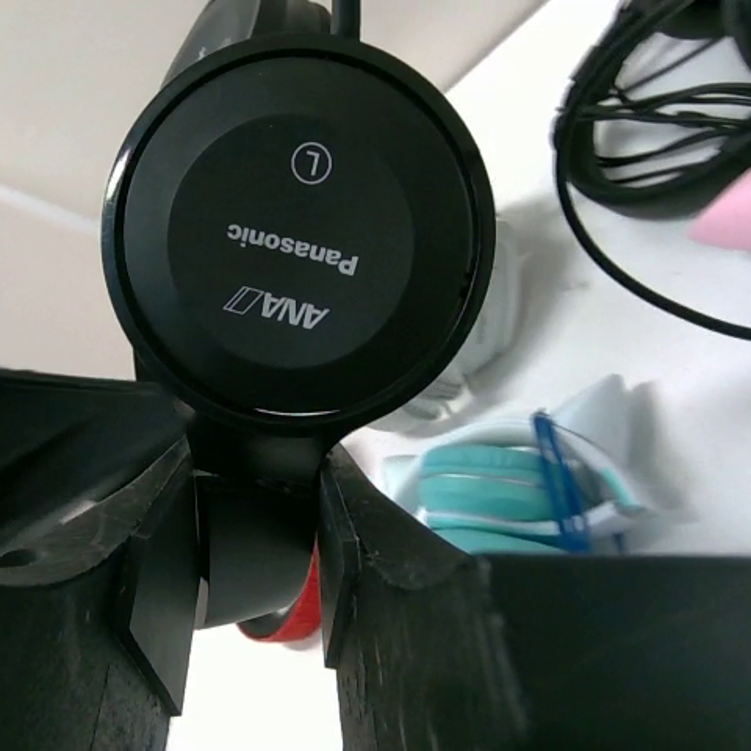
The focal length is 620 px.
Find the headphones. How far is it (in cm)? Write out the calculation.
Pixel: (299, 233)
Opposite edges: (134, 350), (439, 92)
Apparent size = sqrt((439 - 134)^2 + (350 - 92)^2) = 399 px
Physical size ≈ 6.7 cm
Depth = focal length * physical size / apparent size = 620 * 6.7 / 399 = 10.4 cm
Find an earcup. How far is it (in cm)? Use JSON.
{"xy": [745, 35], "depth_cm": 30.2}
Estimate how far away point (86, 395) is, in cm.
20.9
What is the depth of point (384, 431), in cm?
53.9
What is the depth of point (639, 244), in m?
0.38
